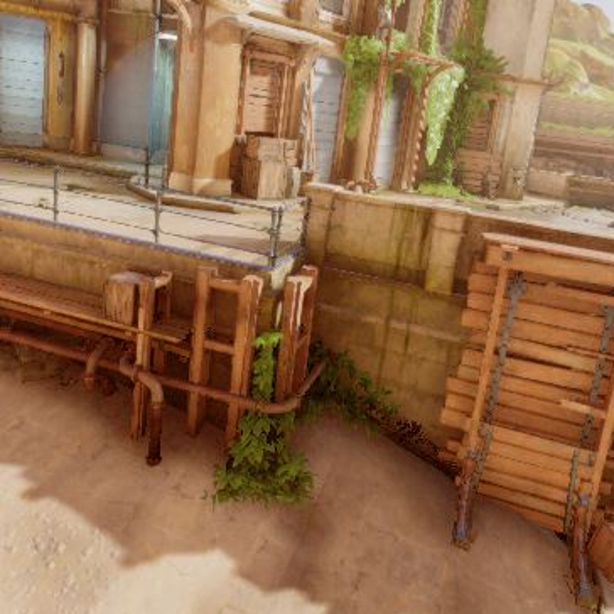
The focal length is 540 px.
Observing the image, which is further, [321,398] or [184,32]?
[184,32]

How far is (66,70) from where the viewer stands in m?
16.7

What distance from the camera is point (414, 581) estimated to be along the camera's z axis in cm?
814

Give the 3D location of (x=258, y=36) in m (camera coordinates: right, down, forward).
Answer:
(-1.21, -6.83, 12.78)

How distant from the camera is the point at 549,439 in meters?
9.14

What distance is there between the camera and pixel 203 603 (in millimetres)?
7379

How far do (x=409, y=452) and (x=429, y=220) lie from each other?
13.9 ft

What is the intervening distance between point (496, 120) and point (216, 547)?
17.1 meters

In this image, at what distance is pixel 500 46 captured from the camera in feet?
59.2

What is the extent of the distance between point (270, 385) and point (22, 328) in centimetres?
481

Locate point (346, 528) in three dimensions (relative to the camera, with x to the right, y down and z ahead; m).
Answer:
(0.64, 3.18, 8.64)

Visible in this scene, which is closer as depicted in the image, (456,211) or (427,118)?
(456,211)

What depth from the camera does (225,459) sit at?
9.11 meters

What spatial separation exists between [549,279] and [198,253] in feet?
18.7

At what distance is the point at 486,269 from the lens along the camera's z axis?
29.1ft

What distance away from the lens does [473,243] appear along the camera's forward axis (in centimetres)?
903

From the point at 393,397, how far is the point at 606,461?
3643mm

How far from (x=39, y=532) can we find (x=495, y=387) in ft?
22.8

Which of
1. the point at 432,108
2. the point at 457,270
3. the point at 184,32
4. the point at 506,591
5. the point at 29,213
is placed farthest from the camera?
the point at 432,108

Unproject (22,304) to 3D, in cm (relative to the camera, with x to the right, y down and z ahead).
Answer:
(-477, -14, 970)

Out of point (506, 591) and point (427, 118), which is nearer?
point (506, 591)

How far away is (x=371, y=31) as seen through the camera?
1454 centimetres

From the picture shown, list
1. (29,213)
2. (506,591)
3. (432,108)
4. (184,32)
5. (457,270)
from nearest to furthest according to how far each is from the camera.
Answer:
(506,591) < (457,270) < (29,213) < (184,32) < (432,108)
